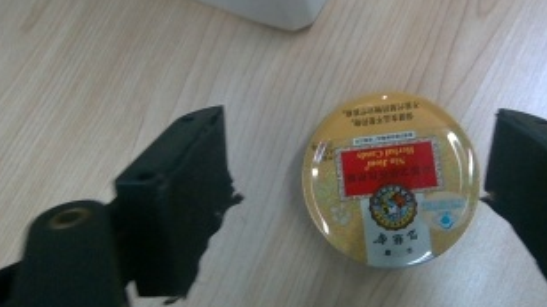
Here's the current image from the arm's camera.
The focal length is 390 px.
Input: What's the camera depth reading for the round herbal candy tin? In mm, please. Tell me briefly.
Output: Somewhere near 152 mm.
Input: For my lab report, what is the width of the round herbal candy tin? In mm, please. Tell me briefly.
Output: Probably around 67 mm.
